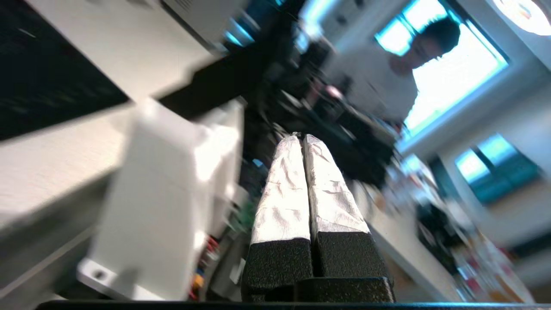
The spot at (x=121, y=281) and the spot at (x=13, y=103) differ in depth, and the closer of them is the spot at (x=121, y=281).
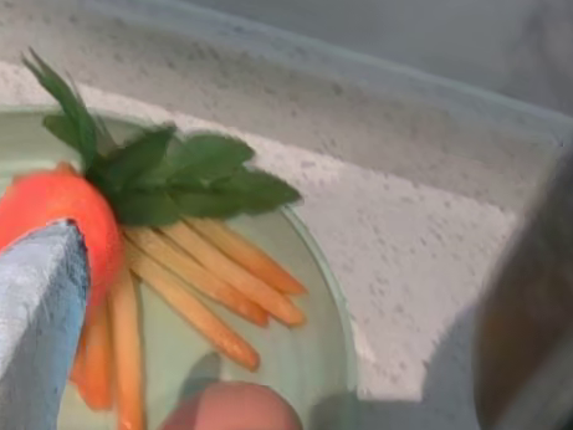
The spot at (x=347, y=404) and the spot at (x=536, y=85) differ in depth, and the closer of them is the spot at (x=347, y=404).
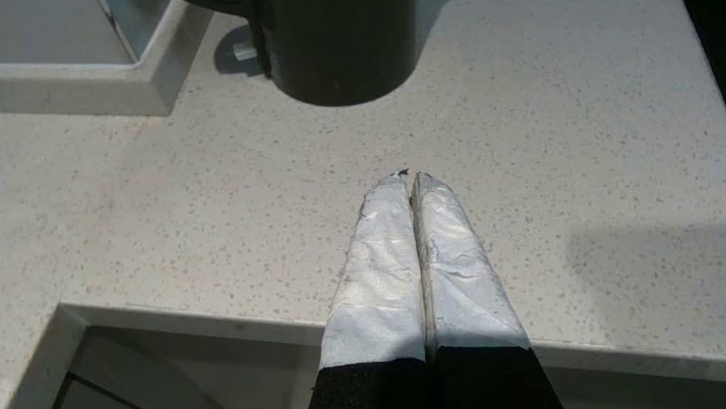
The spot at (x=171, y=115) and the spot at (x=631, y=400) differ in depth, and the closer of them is the spot at (x=631, y=400).
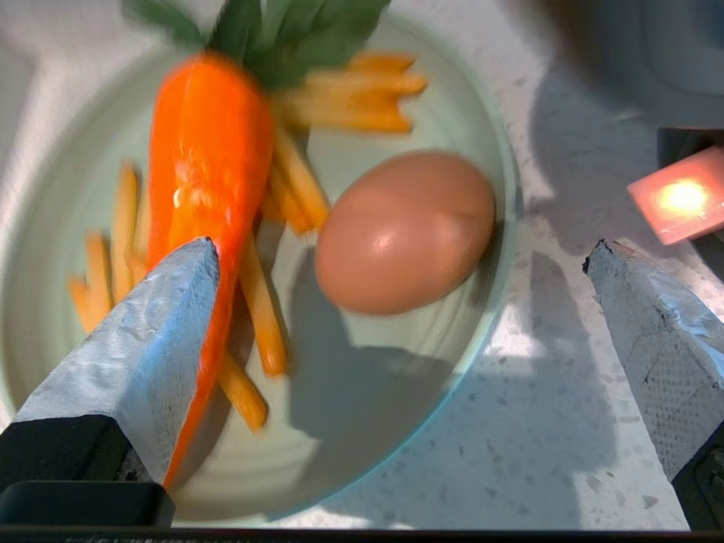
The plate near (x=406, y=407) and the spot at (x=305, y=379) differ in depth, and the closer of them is the plate near (x=406, y=407).
